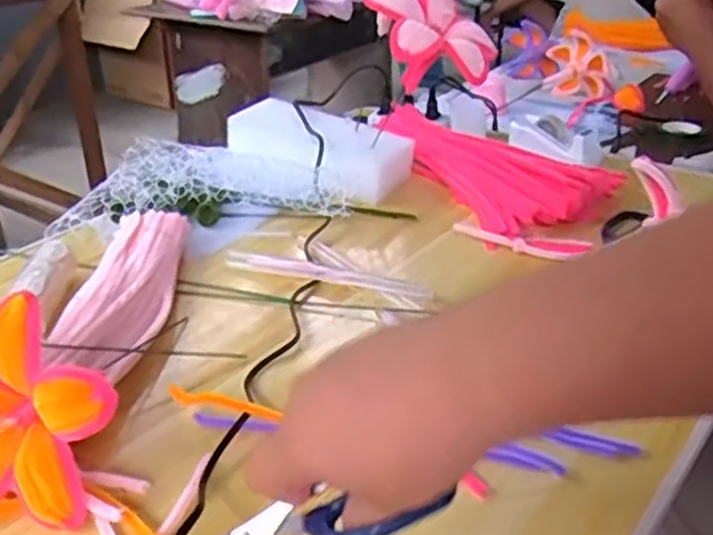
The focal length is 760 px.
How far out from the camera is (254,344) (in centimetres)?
57.0

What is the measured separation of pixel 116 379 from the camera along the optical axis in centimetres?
51.3

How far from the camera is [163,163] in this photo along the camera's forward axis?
2.477 ft

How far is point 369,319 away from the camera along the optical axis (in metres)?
0.598

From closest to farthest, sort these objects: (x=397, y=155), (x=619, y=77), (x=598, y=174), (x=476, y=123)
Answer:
(x=598, y=174), (x=397, y=155), (x=476, y=123), (x=619, y=77)

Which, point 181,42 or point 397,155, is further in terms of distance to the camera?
point 181,42

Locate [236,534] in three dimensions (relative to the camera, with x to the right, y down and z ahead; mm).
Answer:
(-58, 129, 370)

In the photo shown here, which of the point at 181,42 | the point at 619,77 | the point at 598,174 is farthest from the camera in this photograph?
the point at 181,42

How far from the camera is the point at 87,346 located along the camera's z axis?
0.520 metres

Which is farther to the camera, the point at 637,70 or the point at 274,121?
the point at 637,70

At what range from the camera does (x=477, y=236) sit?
2.296 ft

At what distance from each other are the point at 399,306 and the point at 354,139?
0.253 metres

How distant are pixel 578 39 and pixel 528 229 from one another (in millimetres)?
565

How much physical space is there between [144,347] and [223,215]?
0.794 feet

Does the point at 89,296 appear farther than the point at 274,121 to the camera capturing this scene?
No

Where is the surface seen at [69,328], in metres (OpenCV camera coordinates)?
(-0.199, 0.042, 0.529)

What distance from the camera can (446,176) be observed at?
2.608 feet

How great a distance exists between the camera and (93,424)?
40.0 centimetres

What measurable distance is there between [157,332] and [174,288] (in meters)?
0.072

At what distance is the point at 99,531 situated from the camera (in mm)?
415

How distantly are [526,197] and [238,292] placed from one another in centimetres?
28.2

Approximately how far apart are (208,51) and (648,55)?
1464 millimetres

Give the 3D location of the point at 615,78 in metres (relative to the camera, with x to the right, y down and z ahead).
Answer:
(0.452, -0.330, 1.336)
